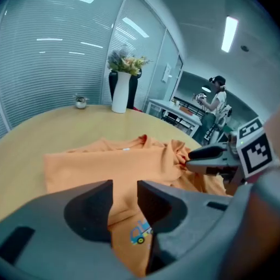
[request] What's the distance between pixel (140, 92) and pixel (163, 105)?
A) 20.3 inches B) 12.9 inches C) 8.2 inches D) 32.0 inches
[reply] A
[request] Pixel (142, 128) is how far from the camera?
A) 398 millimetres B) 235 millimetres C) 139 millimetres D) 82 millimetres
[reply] A
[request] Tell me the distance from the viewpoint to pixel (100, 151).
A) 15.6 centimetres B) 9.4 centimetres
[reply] A
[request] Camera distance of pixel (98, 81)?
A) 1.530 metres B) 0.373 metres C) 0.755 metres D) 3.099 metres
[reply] C
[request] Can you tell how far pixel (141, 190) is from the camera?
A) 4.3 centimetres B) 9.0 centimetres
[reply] B
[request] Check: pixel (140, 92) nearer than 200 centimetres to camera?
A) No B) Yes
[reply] B
